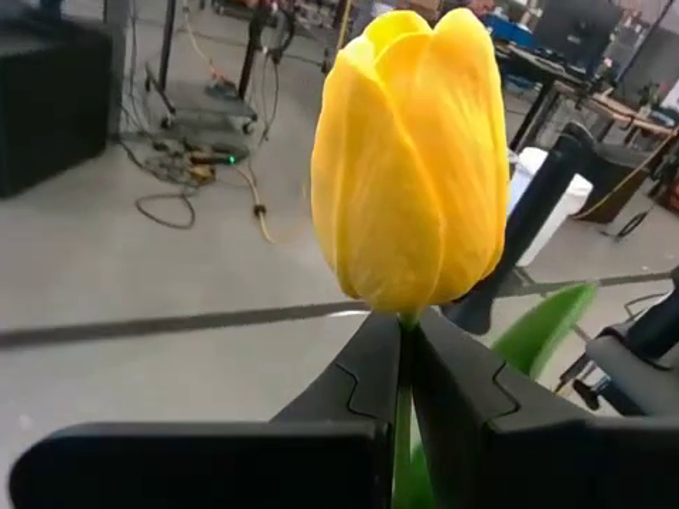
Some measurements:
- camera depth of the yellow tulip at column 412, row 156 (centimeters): 7.8
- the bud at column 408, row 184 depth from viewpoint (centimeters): 7.9
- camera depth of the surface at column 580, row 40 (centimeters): 335.4
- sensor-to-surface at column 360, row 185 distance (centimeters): 8.2
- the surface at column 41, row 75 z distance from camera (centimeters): 173.9
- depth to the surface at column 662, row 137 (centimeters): 406.9
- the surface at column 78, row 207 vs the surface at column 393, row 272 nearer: surface at column 393, row 272
